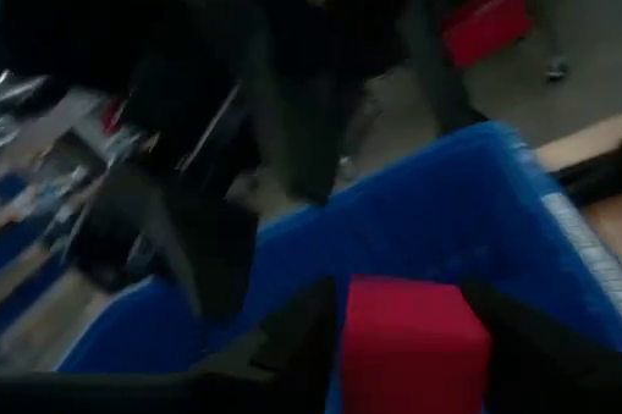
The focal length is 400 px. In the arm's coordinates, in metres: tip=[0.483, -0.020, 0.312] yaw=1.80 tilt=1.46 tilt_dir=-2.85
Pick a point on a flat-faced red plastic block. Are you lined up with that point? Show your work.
Flat-faced red plastic block: pixel (417, 341)
Going straight down, the gripper lands: below the picture
Error right in the picture ≈ 0.005 m
Error up in the picture ≈ -0.030 m, after correcting for the viewing angle (in raw pixels, the point is above the landing spot)
Picture right, in the arm's axes = (cos(yaw), sin(yaw)) = (cos(1.80), sin(1.80)) = (-0.227, 0.974)
Picture up, in the arm's axes = (-sin(yaw), cos(yaw)) = (-0.974, -0.227)
Move = error right × picture right + error up × picture up = 0.005 × (-0.227, 0.974) + (-0.030) × (-0.974, -0.227) = (0.028, 0.012) m
Target = tip + move = (0.483, -0.020) + (0.028, 0.012) = (0.511, -0.008) m
Distance to move = √(0.028² + 0.012²) = 0.030 m
Lined up (within 0.02 m)? 0.030 ≥ 0.02, so no
